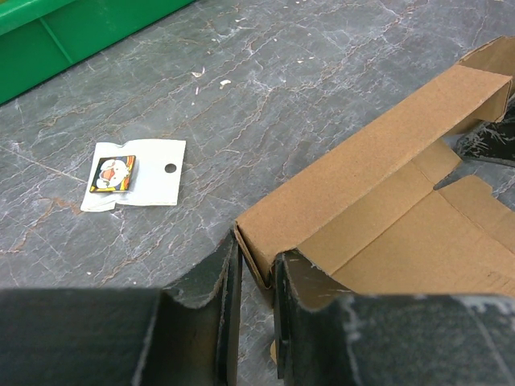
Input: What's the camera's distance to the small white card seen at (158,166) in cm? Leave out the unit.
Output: 21.0
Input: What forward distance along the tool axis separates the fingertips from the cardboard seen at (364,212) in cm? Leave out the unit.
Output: 3.6
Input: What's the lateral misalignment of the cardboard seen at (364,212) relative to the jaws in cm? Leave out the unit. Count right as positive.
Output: +6.6
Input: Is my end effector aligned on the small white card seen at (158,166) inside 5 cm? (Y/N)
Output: N.
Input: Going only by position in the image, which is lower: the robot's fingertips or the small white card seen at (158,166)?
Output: The robot's fingertips.
